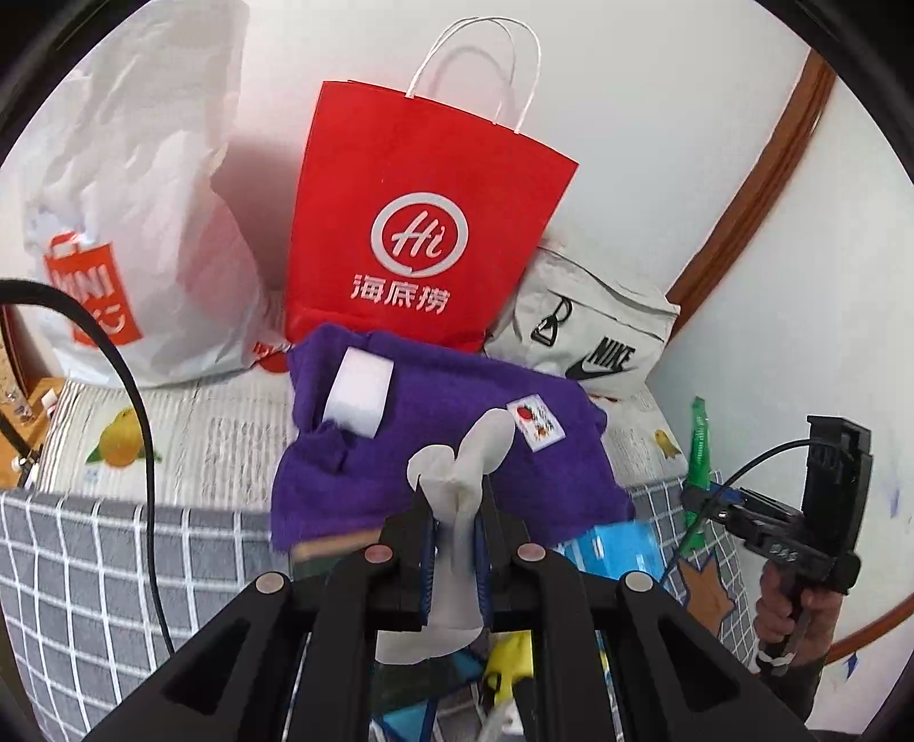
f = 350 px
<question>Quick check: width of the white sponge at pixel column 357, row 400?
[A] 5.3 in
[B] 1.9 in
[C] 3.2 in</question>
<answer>B</answer>
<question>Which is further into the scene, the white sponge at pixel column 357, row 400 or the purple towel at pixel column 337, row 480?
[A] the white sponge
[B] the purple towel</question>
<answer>A</answer>
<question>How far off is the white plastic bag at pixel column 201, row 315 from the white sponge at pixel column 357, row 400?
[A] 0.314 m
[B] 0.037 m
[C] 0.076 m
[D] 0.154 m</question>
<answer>D</answer>
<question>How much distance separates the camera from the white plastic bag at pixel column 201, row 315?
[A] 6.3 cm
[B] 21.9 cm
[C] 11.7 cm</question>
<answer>B</answer>
